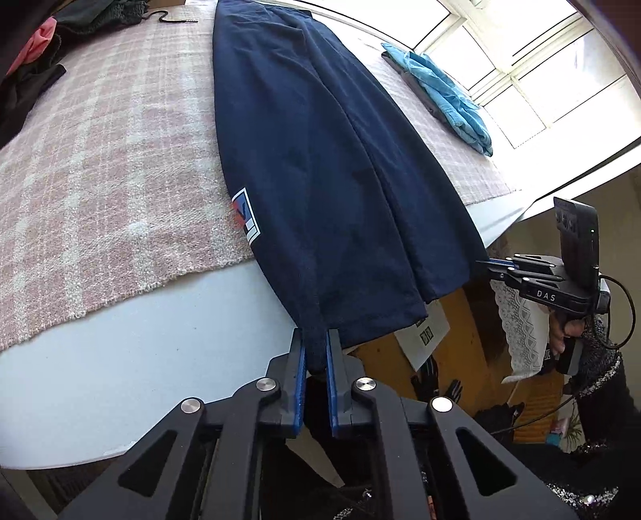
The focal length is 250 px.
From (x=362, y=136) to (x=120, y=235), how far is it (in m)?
0.21

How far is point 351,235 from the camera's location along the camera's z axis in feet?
0.52

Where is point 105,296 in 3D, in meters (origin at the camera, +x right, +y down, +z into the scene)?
(-0.108, 0.013, 0.091)

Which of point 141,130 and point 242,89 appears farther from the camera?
point 242,89

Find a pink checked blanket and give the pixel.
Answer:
(100, 160)

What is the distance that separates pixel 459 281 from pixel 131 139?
30.2cm

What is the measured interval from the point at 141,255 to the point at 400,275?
165mm

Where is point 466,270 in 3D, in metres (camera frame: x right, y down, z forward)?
(0.154, 0.000, 0.223)

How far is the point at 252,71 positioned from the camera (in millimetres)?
171

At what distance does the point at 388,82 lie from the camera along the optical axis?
0.33 meters

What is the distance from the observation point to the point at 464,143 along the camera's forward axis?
1.333 ft

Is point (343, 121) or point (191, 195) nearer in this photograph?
point (191, 195)

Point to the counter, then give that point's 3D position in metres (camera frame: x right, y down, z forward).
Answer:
(120, 352), at (-0.097, 0.041, 0.089)

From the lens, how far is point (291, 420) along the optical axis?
6.3cm

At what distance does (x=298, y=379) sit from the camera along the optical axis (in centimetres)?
7.9

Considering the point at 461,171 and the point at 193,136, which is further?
the point at 461,171

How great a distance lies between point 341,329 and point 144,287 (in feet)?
0.37

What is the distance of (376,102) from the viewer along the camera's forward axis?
23.5cm

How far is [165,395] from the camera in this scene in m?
0.09
